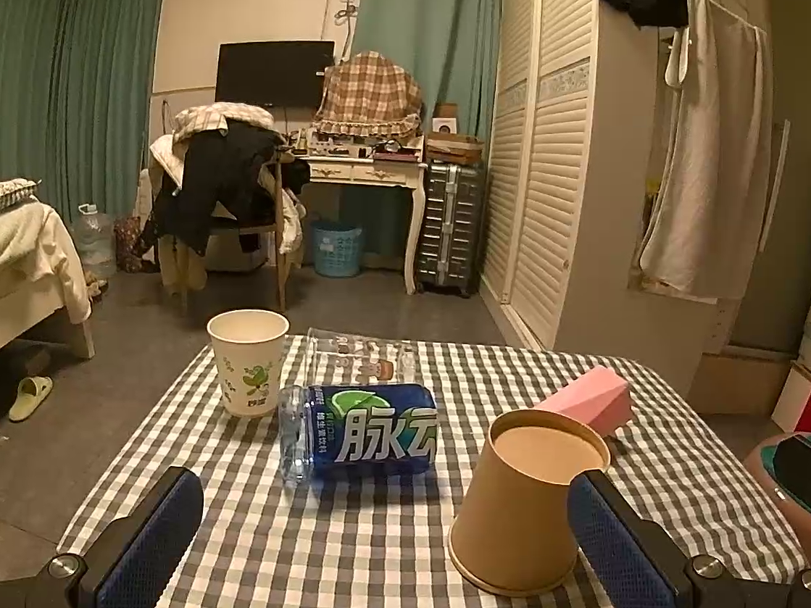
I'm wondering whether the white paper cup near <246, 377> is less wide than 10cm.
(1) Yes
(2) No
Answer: 1
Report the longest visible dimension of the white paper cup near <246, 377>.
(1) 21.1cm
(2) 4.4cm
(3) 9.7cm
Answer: 3
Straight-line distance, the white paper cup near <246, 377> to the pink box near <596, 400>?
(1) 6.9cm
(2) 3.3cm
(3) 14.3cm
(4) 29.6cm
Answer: 4
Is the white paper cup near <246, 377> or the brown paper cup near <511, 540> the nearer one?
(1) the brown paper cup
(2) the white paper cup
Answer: 1
